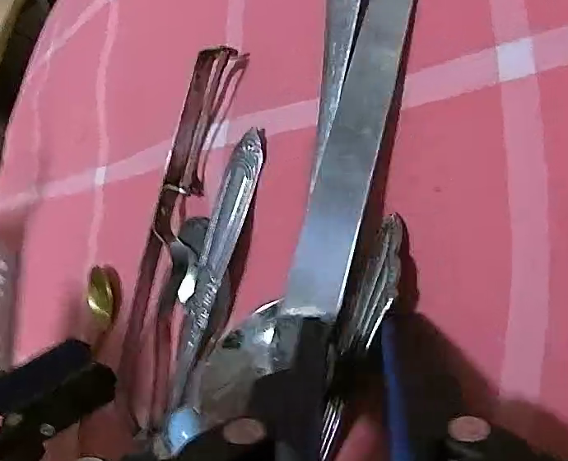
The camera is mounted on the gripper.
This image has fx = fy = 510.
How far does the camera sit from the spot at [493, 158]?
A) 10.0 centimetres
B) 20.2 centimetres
A) 10.0 centimetres
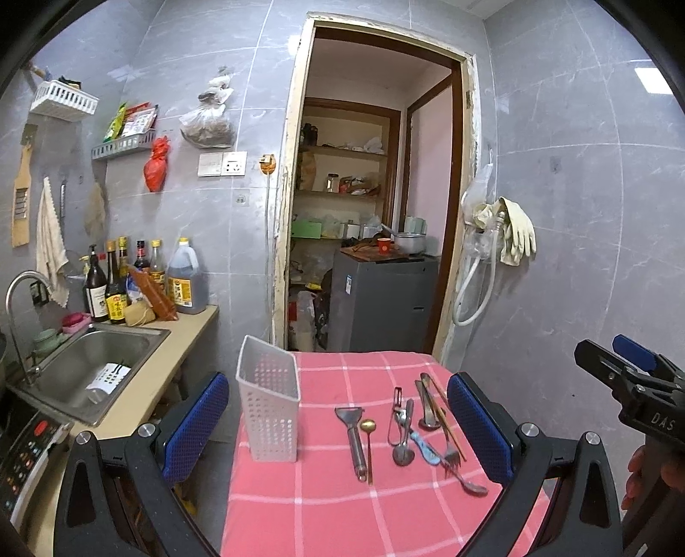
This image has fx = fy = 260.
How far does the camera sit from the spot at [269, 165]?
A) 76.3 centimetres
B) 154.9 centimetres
A) 76.3 centimetres
